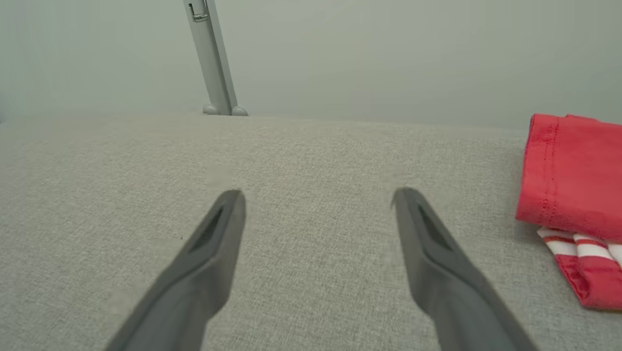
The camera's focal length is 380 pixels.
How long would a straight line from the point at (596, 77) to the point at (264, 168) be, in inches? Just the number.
18.8

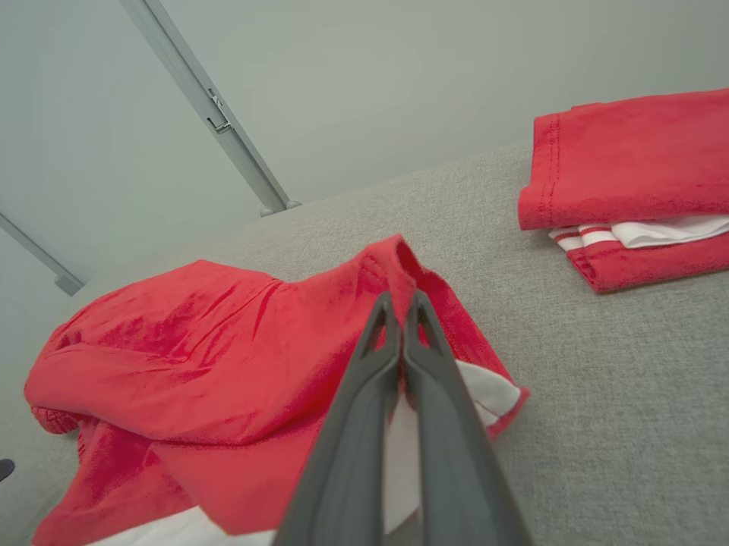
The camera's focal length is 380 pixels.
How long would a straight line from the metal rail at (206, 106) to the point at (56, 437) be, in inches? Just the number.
23.2

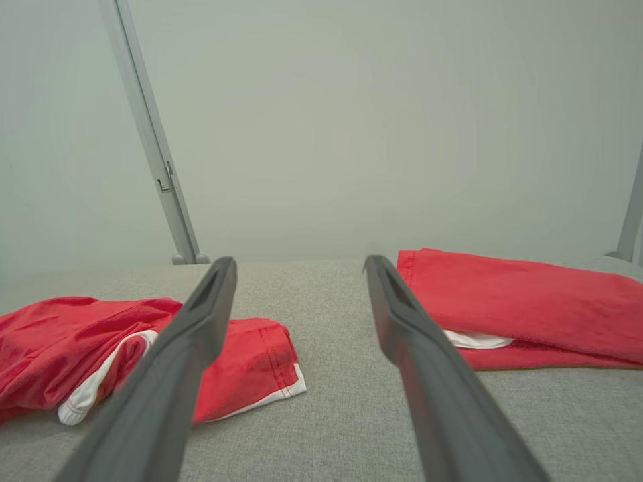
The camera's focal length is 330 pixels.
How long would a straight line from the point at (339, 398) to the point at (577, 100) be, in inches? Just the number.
23.3

